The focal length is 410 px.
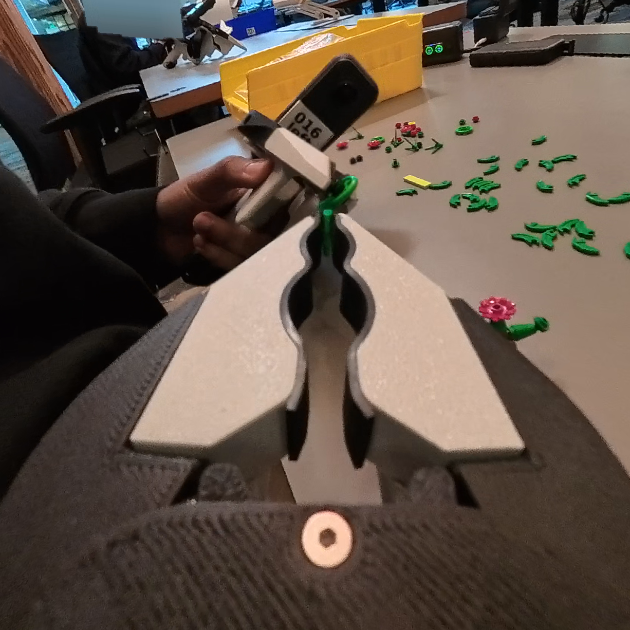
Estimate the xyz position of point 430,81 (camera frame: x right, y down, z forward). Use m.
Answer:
(0.192, -0.388, 0.622)

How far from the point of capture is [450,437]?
0.07 m

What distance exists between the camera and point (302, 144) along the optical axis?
0.674ft

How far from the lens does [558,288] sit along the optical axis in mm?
228

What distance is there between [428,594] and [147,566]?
3.2cm

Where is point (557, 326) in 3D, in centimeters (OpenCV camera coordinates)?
(12.4, 0.3, 21.0)

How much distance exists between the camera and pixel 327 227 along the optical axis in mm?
136

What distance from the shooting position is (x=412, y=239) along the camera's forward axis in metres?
0.30

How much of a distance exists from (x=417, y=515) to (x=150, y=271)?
319mm

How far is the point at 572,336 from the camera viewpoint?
0.664ft

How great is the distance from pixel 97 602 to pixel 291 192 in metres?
0.25

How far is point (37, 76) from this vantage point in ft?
5.03

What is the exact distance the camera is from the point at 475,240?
11.04 inches

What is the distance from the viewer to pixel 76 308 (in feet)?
0.84

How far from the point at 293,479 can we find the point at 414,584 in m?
0.15

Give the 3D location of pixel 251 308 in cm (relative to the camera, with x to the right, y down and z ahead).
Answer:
(-1.4, -0.3, 9.2)
